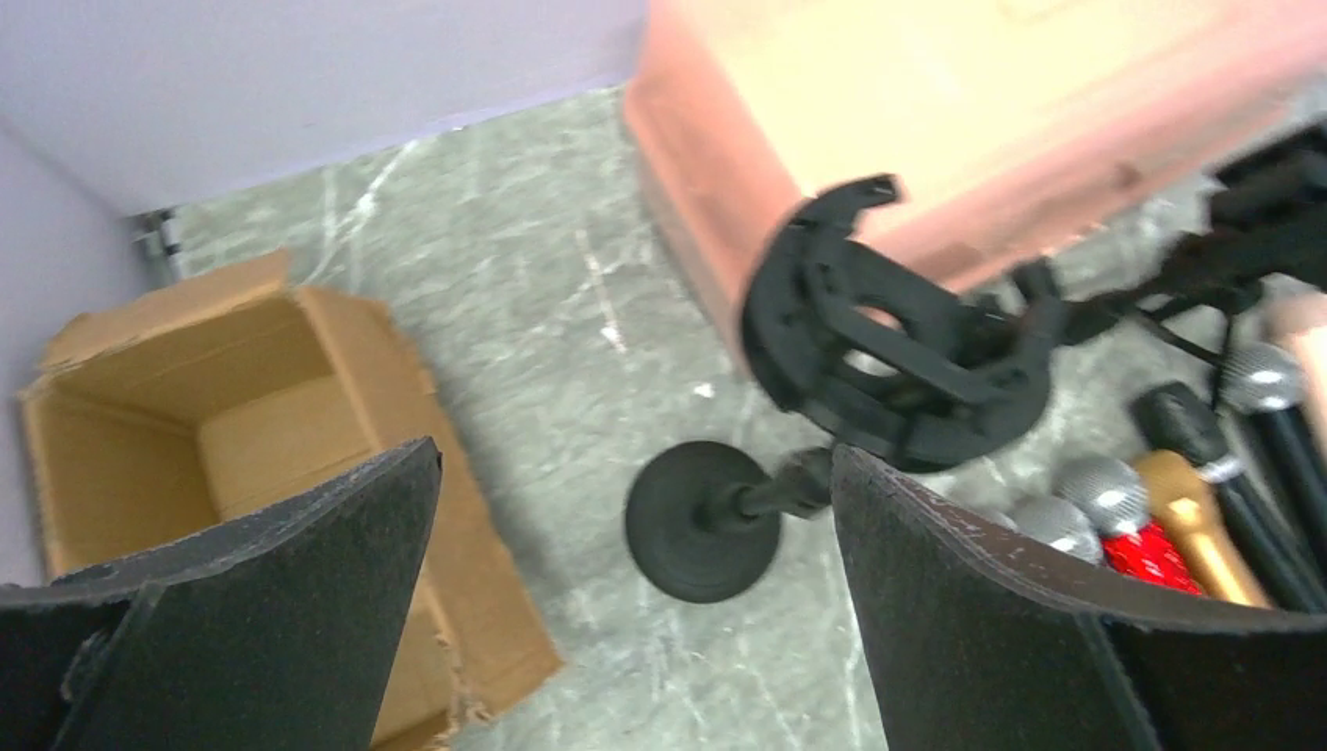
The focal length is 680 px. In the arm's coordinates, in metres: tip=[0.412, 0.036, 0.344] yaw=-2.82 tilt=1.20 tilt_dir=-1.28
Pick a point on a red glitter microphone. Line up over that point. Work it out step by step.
Red glitter microphone: at (1099, 484)
Going straight down, the gripper lands at: (618, 552)
Error right in the image ≈ 0.330 m
Error up in the image ≈ 0.046 m
Image right, in the arm's axes = (cos(yaw), sin(yaw)) = (cos(-2.82), sin(-2.82)) = (-0.949, -0.316)
Image up, in the arm's axes = (-sin(yaw), cos(yaw)) = (0.316, -0.949)
Move = error right · image right + error up · image up = 0.330 · (-0.949, -0.316) + 0.046 · (0.316, -0.949) = (-0.299, -0.148) m
New position = tip + move = (0.412, 0.036) + (-0.299, -0.148) = (0.113, -0.112) m
Length of the move = √((-0.299)² + (-0.148)²) = 0.334 m
Already lined up (within 0.02 m)? 0.334 ≥ 0.02, so no
